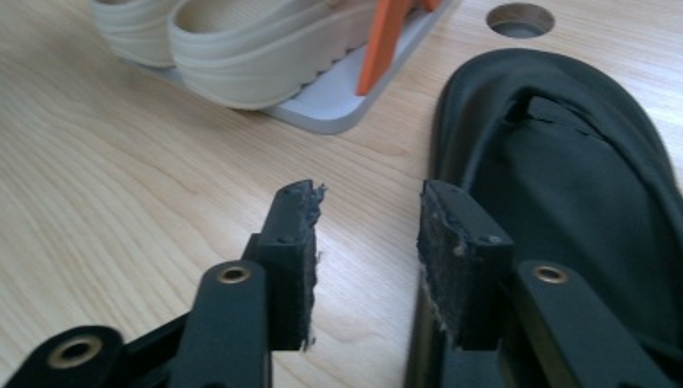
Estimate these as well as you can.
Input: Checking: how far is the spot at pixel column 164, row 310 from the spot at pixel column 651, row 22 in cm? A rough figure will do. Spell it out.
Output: thirty-seven centimetres
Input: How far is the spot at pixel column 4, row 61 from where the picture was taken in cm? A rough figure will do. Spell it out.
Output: thirty-five centimetres
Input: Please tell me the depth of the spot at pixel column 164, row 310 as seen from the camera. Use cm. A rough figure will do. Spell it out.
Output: nineteen centimetres
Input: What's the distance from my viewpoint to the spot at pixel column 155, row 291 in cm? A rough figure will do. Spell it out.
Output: twenty centimetres
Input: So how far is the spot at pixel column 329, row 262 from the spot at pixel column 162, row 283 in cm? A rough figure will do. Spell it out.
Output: nine centimetres
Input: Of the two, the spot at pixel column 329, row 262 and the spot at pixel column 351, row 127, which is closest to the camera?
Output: the spot at pixel column 329, row 262
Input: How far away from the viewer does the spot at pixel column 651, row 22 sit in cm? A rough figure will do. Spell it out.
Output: twenty-eight centimetres
